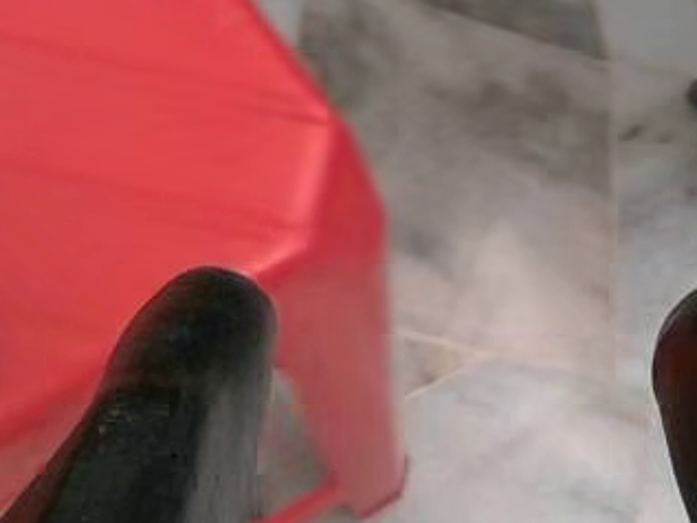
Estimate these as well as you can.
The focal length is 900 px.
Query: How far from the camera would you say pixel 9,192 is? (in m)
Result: It's roughly 0.31 m from the lens.
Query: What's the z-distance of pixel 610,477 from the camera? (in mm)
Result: 725 mm.
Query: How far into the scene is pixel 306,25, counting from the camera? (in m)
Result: Roughly 0.90 m from the viewpoint.
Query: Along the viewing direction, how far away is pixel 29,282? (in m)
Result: 0.29 m from the camera.
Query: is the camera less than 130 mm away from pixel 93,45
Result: No.
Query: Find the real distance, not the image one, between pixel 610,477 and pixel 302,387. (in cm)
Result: roughly 43 cm
